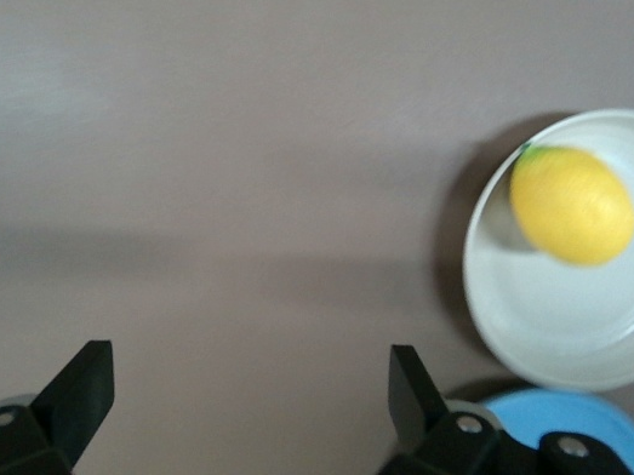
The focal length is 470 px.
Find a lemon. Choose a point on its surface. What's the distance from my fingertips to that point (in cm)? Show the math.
Where the fingertips would meet: at (251, 366), depth: about 16.4 cm
Lemon: at (572, 206), depth: about 26.6 cm
Forward = object depth - fingertip depth = 26.6 - 16.4 = 10.2 cm
Right of the fingertips: about 17.6 cm
Down from the fingertips: about -5.2 cm
Distance = sqrt(forward^2 + right^2 + down^2) = sqrt(10.2^2 + 17.6^2 + (-5.2)^2) = 21.0 cm
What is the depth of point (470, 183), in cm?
32.1
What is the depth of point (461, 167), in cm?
31.9
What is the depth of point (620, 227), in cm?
26.4
